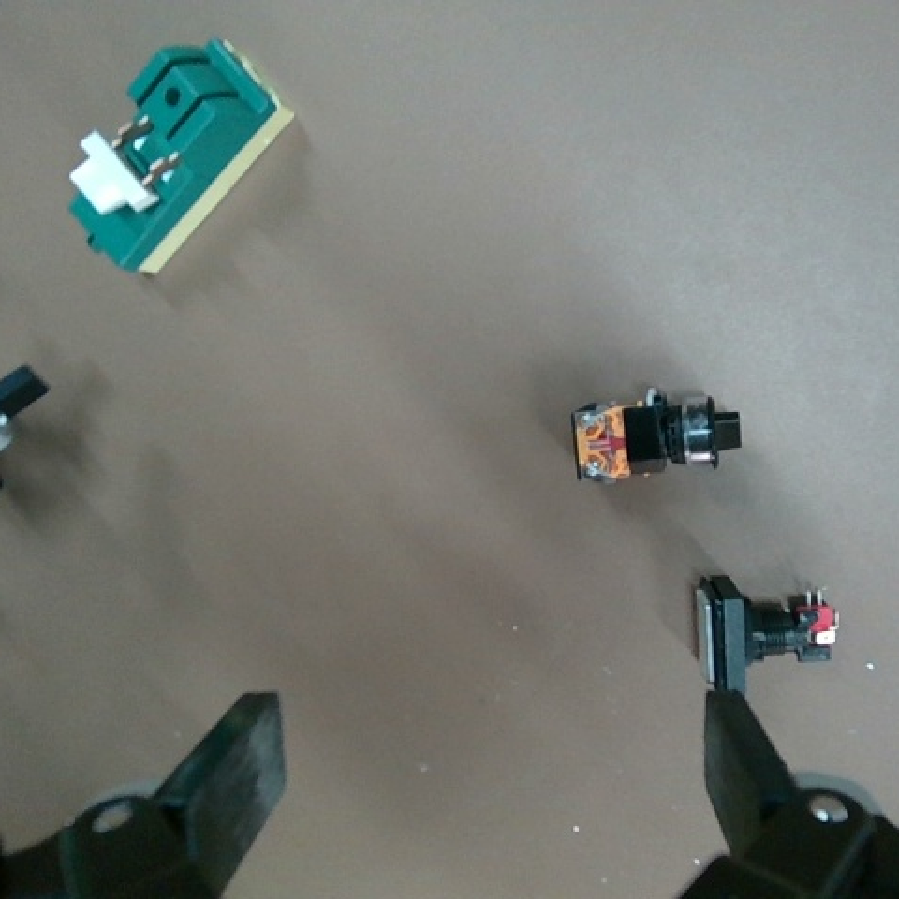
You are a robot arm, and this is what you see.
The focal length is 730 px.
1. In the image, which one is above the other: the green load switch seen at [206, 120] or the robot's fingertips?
the green load switch seen at [206, 120]
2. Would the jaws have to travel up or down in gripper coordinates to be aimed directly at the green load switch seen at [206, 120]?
up
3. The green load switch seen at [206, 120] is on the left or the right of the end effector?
left
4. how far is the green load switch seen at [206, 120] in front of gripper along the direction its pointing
approximately 20.0 cm
